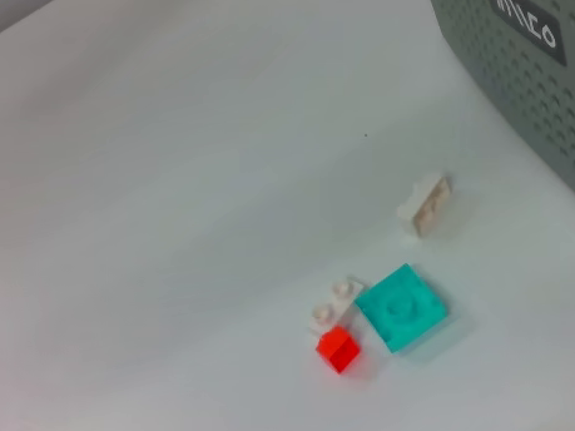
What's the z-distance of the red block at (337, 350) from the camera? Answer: 13.4 in
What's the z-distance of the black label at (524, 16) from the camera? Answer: 11.4 in
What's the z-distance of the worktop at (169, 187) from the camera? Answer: 19.1 in
